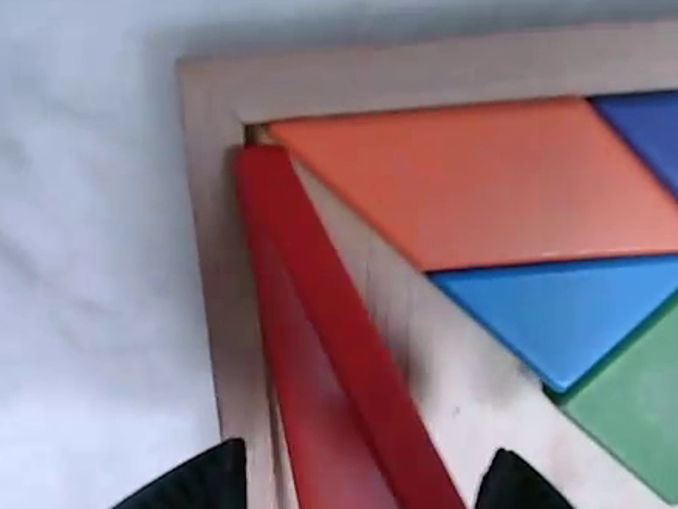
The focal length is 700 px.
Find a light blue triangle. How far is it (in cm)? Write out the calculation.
Location: (559, 316)
Edges: (570, 262), (579, 377)
Apparent span = sqrt((579 - 570)**2 + (377 - 262)**2) = 115 px
Real span ~ 2.2 cm
Depth = focal length * real span / apparent span = 700 * 2.2 / 115 = 13.4 cm
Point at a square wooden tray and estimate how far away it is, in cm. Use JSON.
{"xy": [480, 403], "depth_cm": 13.9}
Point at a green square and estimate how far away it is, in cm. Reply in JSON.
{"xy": [674, 406], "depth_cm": 13.4}
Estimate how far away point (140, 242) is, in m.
0.126
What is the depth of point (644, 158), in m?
0.118
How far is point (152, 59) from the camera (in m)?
0.115
